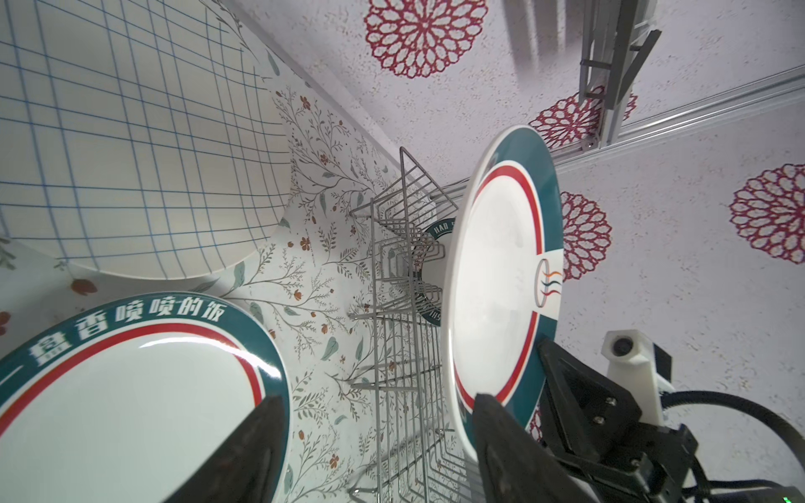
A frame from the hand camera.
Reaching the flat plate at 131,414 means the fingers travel 16.2 centimetres left, 8.2 centimetres down and 5.4 centimetres forward.
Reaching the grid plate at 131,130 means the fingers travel 18.5 centimetres left, 6.8 centimetres up and 16.0 centimetres forward.
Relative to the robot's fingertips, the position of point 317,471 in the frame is lower.
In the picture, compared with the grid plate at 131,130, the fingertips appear lower.
